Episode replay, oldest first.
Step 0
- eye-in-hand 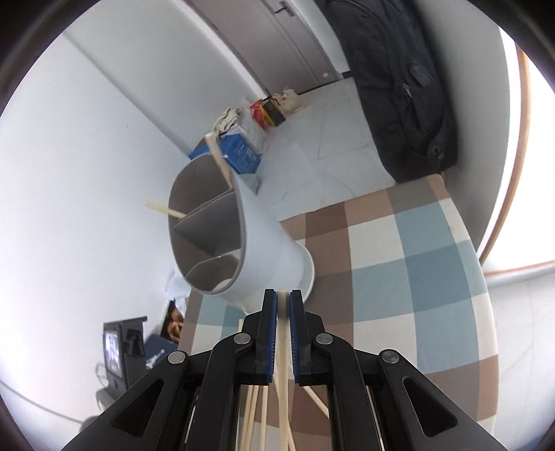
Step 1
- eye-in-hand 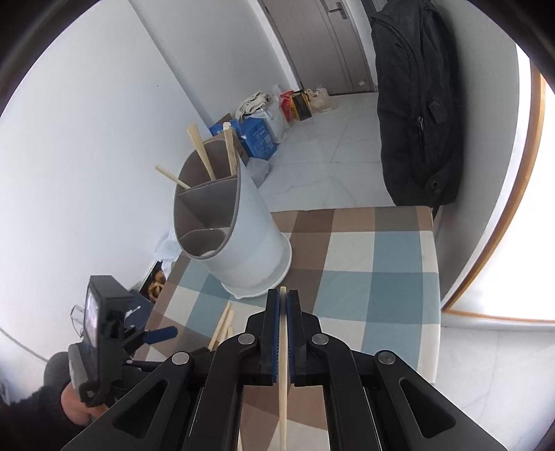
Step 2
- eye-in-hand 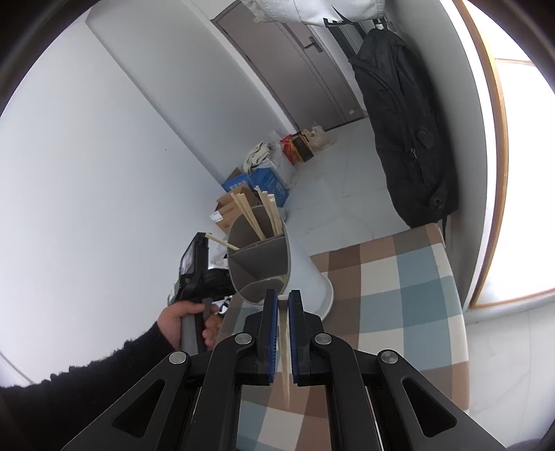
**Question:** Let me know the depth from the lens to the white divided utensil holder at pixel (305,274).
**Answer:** Somewhere near 28.2 cm.

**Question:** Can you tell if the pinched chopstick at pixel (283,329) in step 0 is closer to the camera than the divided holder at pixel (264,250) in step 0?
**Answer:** yep

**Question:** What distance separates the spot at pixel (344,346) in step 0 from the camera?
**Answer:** 6.9 cm.

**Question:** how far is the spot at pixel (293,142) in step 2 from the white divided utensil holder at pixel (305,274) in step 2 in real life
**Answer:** Straight line: 181.2 cm.

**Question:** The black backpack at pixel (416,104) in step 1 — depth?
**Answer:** 21.5 cm, roughly.

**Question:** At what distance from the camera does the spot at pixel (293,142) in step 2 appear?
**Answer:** I'd estimate 182.5 cm.

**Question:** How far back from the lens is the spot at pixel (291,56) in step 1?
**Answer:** Maybe 172.5 cm.

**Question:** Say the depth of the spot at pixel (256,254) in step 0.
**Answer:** The camera is 17.9 cm from the spot at pixel (256,254) in step 0.

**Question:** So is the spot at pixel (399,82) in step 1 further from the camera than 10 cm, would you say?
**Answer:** yep

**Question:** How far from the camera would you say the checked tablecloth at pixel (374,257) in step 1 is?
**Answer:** It's 25.2 cm away.

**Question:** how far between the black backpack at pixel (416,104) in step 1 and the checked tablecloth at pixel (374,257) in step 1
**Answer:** 23.2 cm or so.

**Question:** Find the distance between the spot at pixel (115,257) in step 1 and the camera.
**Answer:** Its depth is about 84.3 cm.

